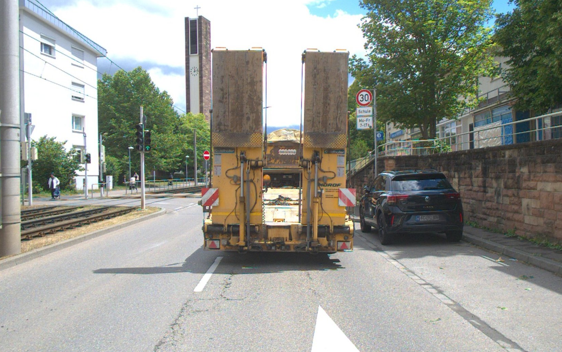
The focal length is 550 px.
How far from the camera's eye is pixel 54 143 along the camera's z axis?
136 feet

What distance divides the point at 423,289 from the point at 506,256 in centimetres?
315

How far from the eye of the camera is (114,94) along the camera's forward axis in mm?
60715

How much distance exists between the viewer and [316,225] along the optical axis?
29.3ft

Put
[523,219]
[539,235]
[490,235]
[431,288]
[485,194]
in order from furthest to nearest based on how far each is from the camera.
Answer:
[485,194]
[490,235]
[523,219]
[539,235]
[431,288]

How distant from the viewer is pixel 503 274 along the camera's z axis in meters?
8.16

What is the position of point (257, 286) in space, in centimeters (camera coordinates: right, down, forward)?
(-34, 150, 782)

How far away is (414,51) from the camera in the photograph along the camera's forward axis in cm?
2032

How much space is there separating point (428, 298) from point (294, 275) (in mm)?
2287

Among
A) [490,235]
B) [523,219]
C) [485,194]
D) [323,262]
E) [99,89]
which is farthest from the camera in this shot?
[99,89]

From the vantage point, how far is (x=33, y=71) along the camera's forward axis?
42.9 meters

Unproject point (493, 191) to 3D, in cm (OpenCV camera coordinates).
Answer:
(490, 34, 1258)

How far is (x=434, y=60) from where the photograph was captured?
2123 centimetres

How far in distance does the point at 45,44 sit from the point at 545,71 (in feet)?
133

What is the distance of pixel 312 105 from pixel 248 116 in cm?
106

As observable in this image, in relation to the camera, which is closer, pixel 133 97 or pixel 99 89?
pixel 99 89

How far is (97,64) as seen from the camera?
2046 inches

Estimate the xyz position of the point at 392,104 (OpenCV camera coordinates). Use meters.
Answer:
(4.45, -2.69, 21.80)

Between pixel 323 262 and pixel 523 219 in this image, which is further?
pixel 523 219

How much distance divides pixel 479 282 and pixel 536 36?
11133mm

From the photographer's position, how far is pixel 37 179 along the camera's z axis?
40.7m

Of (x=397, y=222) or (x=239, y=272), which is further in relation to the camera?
(x=397, y=222)

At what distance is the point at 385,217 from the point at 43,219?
15085 mm
